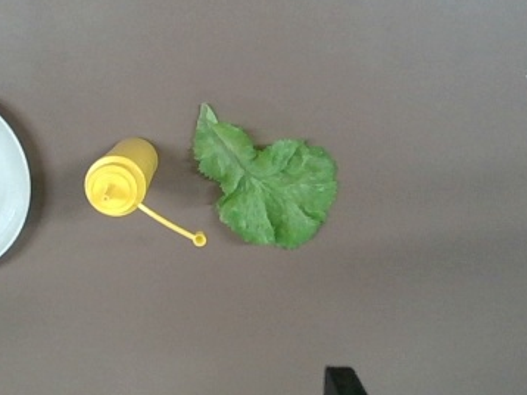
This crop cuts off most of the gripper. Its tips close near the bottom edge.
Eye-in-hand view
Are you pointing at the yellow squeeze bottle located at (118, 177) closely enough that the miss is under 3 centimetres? No
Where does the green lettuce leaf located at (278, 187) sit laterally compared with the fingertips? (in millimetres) 93 right
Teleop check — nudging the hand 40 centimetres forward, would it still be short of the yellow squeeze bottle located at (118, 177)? No
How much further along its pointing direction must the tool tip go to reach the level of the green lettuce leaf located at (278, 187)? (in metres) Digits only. 0.402
